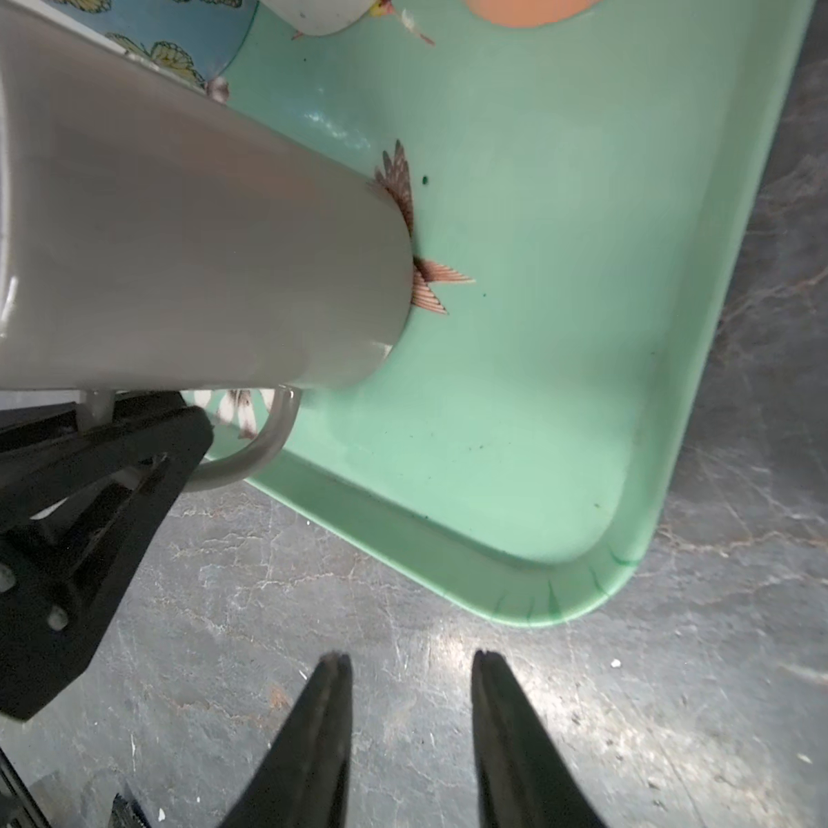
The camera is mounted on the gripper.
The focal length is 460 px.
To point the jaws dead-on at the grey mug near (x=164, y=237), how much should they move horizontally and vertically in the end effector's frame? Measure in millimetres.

To center the grey mug near (x=164, y=237) on the tool axis, the gripper moves 58 millimetres left and 74 millimetres up.

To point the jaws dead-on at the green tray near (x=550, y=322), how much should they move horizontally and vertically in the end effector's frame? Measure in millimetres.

In gripper coordinates, pointing the fingers straight at the green tray near (x=550, y=322) calls for a shift of 43 millimetres right and 46 millimetres up.

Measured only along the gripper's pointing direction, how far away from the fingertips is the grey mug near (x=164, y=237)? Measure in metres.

Moving straight along its axis, the tool tip reaches the level of the grey mug near (x=164, y=237) after 0.050 metres.

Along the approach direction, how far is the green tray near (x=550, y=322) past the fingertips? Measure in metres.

The remaining forward travel before the fingers are even with the green tray near (x=550, y=322) is 0.081 metres.

